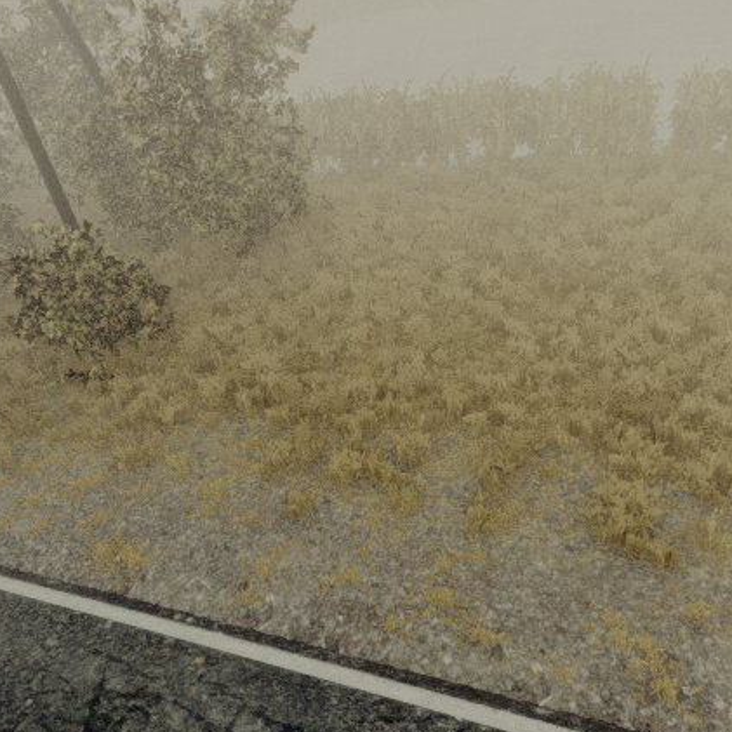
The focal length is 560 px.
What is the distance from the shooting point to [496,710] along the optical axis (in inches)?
192

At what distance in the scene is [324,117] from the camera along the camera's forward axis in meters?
18.1

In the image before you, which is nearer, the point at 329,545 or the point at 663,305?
the point at 329,545

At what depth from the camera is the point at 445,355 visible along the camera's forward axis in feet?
30.7

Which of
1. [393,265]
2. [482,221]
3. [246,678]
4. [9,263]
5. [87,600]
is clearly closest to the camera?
[246,678]

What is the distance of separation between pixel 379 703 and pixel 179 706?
199 centimetres

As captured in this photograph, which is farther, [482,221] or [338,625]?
[482,221]

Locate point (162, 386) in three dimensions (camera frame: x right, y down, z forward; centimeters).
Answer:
(-353, 39, 948)

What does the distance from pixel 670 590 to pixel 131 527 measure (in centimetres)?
657

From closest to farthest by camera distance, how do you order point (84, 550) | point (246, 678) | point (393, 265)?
point (246, 678) < point (84, 550) < point (393, 265)

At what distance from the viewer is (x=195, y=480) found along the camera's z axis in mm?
7842

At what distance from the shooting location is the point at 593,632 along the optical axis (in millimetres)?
5451

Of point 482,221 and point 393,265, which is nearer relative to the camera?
point 393,265

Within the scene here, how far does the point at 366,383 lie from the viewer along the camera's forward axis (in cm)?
851

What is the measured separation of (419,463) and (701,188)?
31.4 ft

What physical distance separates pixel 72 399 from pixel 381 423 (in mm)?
5466

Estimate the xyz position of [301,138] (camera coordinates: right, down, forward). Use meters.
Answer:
(-1.44, -4.94, 12.60)

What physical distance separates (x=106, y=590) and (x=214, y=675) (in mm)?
2044

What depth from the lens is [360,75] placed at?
28167 mm

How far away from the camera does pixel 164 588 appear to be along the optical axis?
650 centimetres

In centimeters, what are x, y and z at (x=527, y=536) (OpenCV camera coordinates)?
(188, 202, 645)

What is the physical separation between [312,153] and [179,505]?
12572 millimetres
